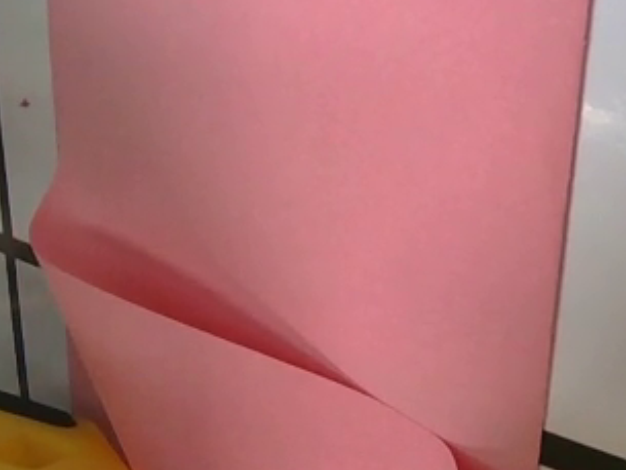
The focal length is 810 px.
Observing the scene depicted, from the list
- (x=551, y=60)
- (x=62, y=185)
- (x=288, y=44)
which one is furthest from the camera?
(x=62, y=185)

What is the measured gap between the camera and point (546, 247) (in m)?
0.08

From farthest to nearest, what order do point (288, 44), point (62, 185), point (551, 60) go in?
1. point (62, 185)
2. point (288, 44)
3. point (551, 60)

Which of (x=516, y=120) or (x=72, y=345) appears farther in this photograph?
(x=72, y=345)

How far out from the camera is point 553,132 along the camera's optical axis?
2.97 inches

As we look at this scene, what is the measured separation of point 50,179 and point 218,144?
0.05 m

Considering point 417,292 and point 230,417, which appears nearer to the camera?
point 417,292

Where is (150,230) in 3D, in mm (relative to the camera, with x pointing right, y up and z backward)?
(-24, 0, -127)

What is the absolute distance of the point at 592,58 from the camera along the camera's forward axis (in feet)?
0.23

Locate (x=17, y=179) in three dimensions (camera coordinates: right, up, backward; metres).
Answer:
(-0.052, 0.010, -0.157)

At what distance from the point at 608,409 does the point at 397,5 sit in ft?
0.15

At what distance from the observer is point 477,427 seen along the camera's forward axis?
0.09 m

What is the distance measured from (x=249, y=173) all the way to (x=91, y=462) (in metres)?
0.06

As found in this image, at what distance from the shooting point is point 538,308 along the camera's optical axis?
0.08 meters

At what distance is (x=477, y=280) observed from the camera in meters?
0.08

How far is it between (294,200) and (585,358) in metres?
0.04

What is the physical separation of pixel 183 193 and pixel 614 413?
69 mm

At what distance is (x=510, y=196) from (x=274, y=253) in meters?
0.04

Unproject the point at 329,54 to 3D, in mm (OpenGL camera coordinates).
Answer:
(2, 20, -95)

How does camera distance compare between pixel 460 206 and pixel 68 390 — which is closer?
pixel 460 206

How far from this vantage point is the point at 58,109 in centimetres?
14.2

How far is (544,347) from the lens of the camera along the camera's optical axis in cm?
7.9

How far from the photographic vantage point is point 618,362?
2.89 inches
